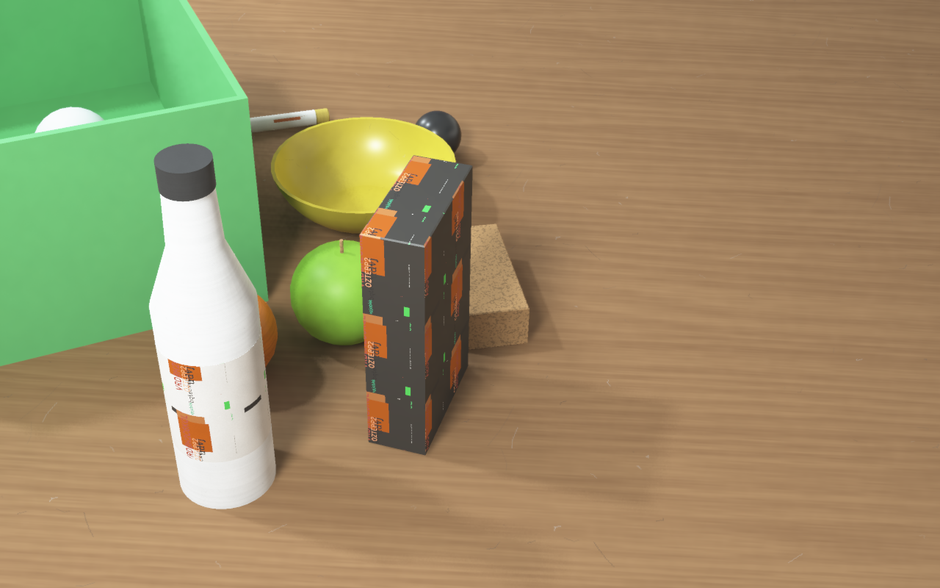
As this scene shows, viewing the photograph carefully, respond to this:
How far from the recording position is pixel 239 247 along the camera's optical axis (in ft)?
2.89

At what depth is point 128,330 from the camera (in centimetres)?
88.2

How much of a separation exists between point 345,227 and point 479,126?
23.4cm

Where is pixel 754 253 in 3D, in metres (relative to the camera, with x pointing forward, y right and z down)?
(0.979, 0.227, -0.032)

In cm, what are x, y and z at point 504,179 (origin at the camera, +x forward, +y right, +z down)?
(106.1, 3.0, -9.9)

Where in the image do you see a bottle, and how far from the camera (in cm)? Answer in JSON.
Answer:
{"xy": [208, 342], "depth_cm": 67.3}

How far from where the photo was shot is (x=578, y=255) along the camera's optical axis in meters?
0.97

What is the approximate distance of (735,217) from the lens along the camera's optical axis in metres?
1.02

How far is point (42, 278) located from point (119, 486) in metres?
0.16

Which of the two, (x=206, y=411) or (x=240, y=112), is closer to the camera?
(x=206, y=411)

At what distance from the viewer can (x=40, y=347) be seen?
0.86 meters

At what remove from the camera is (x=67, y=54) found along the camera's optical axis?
113.6 cm

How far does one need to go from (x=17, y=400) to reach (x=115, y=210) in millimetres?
144

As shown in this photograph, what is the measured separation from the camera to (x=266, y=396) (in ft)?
2.40

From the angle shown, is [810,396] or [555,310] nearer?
[810,396]

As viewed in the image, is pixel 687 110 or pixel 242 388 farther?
pixel 687 110

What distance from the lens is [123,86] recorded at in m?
1.18

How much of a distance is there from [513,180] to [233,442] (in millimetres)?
424
